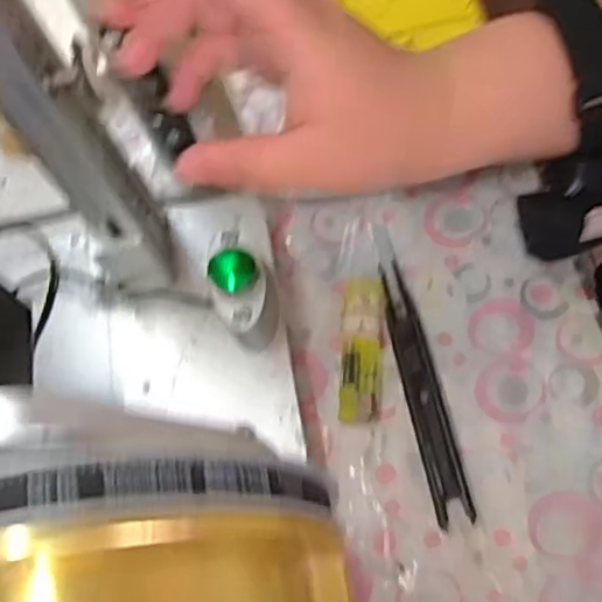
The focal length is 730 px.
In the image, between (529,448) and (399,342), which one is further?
(399,342)

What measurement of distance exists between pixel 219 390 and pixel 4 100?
148 millimetres

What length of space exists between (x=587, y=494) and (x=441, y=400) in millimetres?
85

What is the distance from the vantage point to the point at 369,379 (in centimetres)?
37.1

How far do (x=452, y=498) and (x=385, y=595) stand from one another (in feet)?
0.18

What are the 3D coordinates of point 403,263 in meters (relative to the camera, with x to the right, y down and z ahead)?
(0.058, -0.020, 0.408)

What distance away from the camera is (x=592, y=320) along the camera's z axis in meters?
0.36

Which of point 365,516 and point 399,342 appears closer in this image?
point 365,516

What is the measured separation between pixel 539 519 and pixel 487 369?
0.268 ft

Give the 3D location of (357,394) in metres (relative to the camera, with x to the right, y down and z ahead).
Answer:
(0.030, 0.048, 0.369)

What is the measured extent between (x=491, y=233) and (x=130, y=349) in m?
0.20

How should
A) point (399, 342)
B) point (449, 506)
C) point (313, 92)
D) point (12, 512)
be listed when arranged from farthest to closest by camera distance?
point (399, 342), point (449, 506), point (313, 92), point (12, 512)

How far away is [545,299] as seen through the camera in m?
0.38

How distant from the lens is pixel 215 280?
36.4cm

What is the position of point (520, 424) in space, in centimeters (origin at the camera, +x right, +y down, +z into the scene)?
(10.8, 6.1, 34.4)

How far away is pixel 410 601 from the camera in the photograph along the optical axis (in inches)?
12.39

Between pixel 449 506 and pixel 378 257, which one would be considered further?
pixel 378 257

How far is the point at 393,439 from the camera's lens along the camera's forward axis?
1.164 ft

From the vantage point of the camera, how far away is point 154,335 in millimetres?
384

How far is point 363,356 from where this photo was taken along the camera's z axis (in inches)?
14.83

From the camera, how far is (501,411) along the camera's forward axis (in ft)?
1.15

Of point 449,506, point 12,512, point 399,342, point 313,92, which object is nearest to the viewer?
point 12,512

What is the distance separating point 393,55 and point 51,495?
0.21 m
